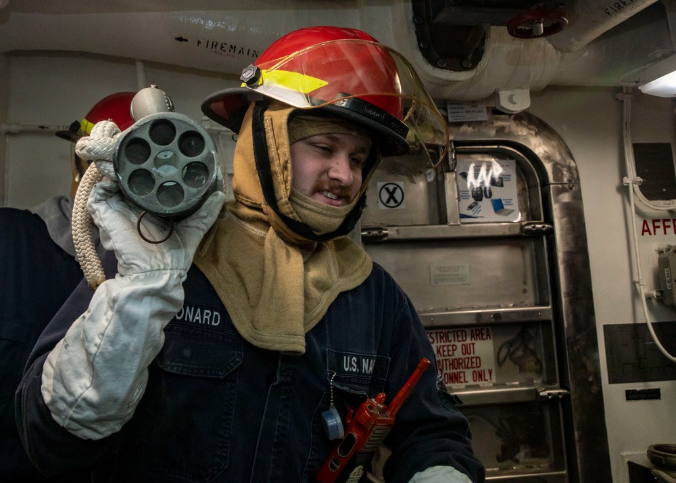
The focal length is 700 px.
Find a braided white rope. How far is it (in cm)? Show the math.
Location: (91, 176)
Edge pixels: (90, 285), (101, 121)
Apparent size = √((101 − 90)² + (285 − 121)²) = 164 px
Real size ≈ 19.8 cm
Depth = focal length × real size ÷ apparent size = 700 × 19.8 ÷ 164 = 84.5 cm
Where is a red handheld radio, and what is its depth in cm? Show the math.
Location: (366, 433)
Edge pixels: (326, 481), (426, 358)
Apparent size = √((426 − 326)² + (481 − 358)²) = 159 px
Real size ≈ 23.0 cm
Depth = focal length × real size ÷ apparent size = 700 × 23.0 ÷ 159 = 101.3 cm
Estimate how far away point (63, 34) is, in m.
1.392
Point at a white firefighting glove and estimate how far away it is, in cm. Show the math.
Location: (121, 316)
Edge pixels: (74, 433), (216, 192)
Apparent size = √((216 − 74)² + (433 − 192)²) = 280 px
Real size ≈ 32.4 cm
Depth = focal length × real size ÷ apparent size = 700 × 32.4 ÷ 280 = 81.0 cm
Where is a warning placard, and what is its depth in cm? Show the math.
Location: (464, 355)
Edge pixels: (426, 331), (495, 375)
Apparent size = √((495 − 426)² + (375 − 331)²) = 82 px
Real size ≈ 19.0 cm
Depth = focal length × real size ÷ apparent size = 700 × 19.0 ÷ 82 = 162.2 cm
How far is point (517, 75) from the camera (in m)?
1.533
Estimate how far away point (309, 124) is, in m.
1.073
